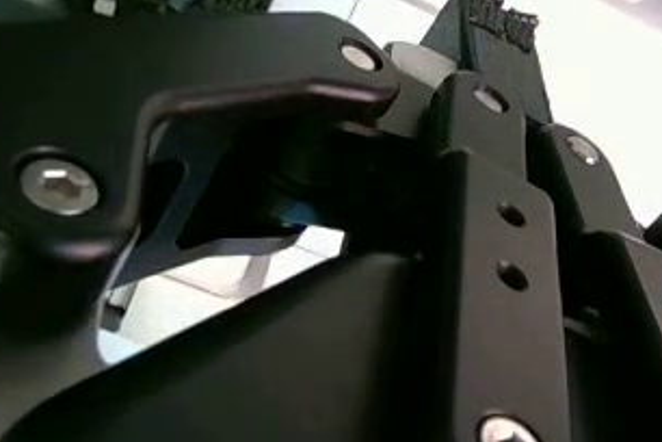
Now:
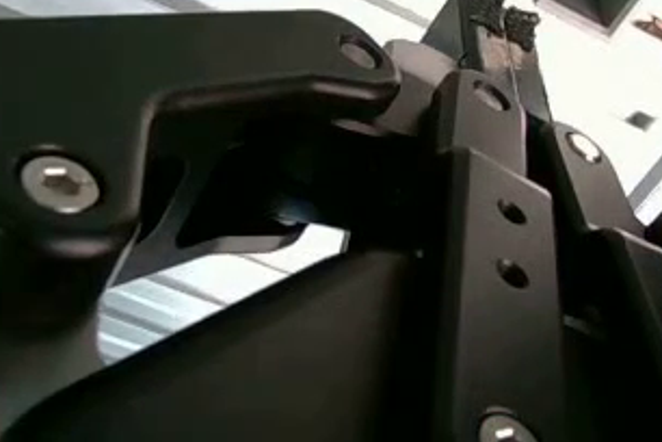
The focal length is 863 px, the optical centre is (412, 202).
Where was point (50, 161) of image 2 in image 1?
on the gripper
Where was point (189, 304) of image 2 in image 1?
hidden
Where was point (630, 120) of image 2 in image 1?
out of view
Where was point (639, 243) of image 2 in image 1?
on the gripper
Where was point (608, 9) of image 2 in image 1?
out of view
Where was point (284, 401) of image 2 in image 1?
on the gripper
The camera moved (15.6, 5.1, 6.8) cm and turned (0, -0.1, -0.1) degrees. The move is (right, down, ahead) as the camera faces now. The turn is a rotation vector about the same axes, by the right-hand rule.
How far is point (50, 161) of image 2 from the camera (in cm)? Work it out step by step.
Same point in image 1: it moves with the camera, so can't triangulate
Estimated depth ≈ 7.6 cm
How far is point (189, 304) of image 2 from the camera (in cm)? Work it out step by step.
Same point in image 1: hidden, so can't triangulate
Estimated depth ≈ 46.0 cm
